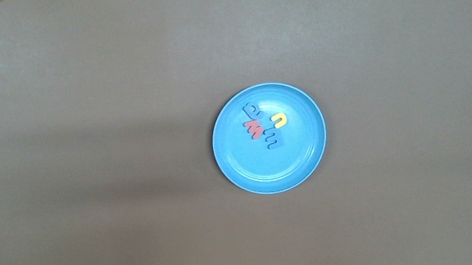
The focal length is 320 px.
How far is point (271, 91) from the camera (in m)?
0.540
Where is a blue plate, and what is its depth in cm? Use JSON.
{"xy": [270, 136], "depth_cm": 56.7}
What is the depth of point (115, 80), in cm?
54.6
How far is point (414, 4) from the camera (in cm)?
50.8
